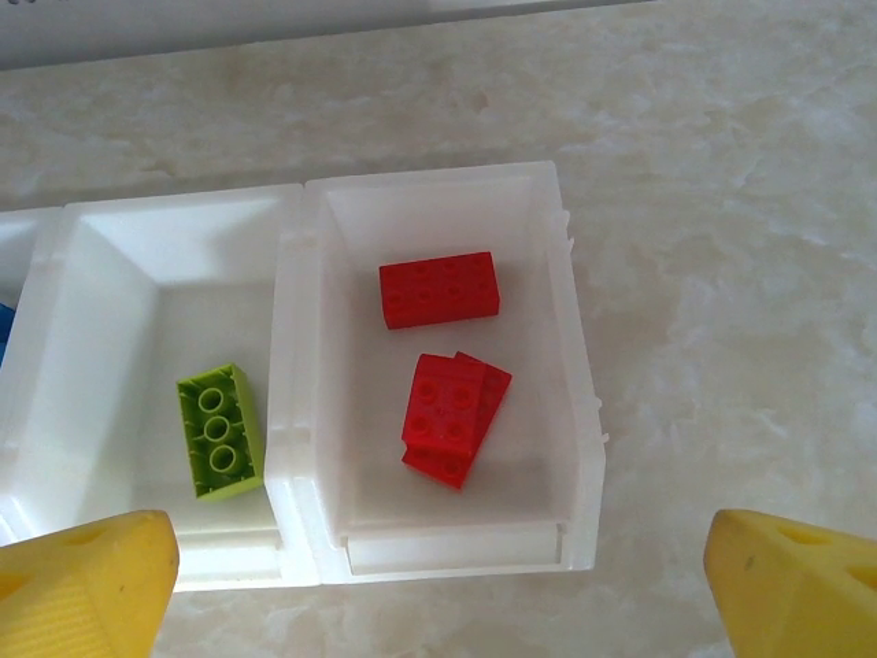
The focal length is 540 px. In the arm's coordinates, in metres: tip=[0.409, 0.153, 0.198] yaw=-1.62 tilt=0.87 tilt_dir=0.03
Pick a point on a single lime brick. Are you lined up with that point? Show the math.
Single lime brick: at (221, 432)
Where the gripper would land if lowered vertically: (473, 559)
Gap right in the picture ≈ -0.130 m
Gap up in the picture ≈ 0.063 m
Picture right, in the arm's axes = (cos(yaw), sin(yaw)) = (cos(-1.62), sin(-1.62)) = (-0.049, -0.999)
Picture up, in the arm's axes = (-sin(yaw), cos(yaw)) = (0.999, -0.049)
Move = gap right · picture right + gap up · picture up = -0.130 · (-0.049, -0.999) + 0.063 · (0.999, -0.049) = (0.069, 0.127) m
Target = tip + move = (0.409, 0.153) + (0.069, 0.127) = (0.478, 0.280) m
Length of the move = √(0.069² + 0.127²) = 0.145 m
Lined up (within 0.02 m)? 0.145 ≥ 0.02, so no
